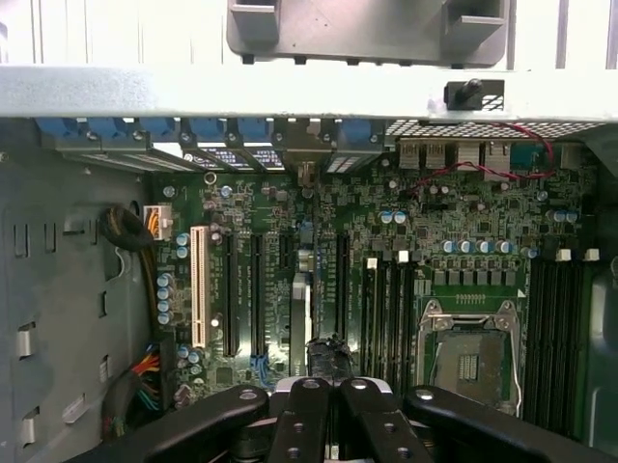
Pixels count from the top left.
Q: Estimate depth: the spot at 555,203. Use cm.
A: 27.6 cm or so.
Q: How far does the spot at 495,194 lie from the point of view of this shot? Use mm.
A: Roughly 275 mm.
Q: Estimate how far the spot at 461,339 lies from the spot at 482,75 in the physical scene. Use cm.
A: Just about 21.0 cm.
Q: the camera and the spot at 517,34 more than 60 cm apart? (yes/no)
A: no
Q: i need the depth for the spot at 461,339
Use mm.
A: Looks like 280 mm.
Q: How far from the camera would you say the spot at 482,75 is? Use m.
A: It's about 0.124 m away.
